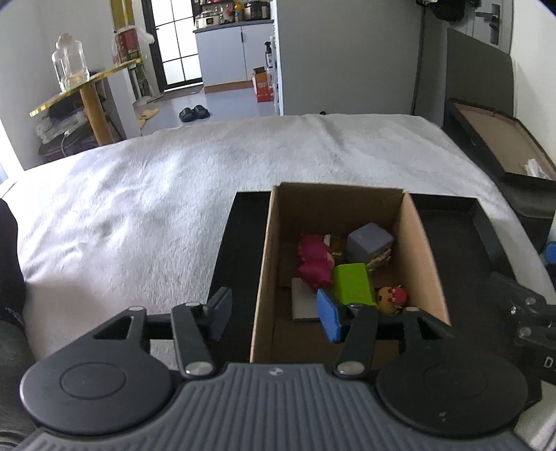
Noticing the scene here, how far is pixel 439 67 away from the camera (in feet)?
3.327

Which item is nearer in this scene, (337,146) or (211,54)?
(337,146)

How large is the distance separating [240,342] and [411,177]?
1.324 ft

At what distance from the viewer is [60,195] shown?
1.622 ft

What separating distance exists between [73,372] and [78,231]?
1.547 ft

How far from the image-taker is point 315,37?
1.108m

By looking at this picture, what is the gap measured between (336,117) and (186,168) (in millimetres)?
402

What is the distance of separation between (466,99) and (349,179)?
61.2 centimetres

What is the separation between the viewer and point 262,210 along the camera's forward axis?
365 mm

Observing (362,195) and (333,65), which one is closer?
(362,195)

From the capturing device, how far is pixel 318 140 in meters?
0.539

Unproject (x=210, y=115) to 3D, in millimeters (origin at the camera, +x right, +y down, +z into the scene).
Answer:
(-499, -902, 1839)

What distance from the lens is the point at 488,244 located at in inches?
11.36

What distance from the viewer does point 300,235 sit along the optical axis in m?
0.303

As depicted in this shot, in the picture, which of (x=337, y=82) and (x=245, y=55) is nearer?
(x=337, y=82)

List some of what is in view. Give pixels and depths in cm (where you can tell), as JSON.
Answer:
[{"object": "grey cube", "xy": [368, 239], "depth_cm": 26.2}, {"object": "black tray", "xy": [240, 228], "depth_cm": 34.2}, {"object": "green block", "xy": [353, 283], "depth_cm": 22.6}, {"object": "brown cardboard box", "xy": [420, 239], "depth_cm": 21.0}, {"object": "glass jar", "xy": [71, 69]}, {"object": "white blanket", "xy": [138, 194], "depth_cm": 45.1}]

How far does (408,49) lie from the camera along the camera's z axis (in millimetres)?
1108

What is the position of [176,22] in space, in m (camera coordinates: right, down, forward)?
(-1.072, -2.300, 1.990)
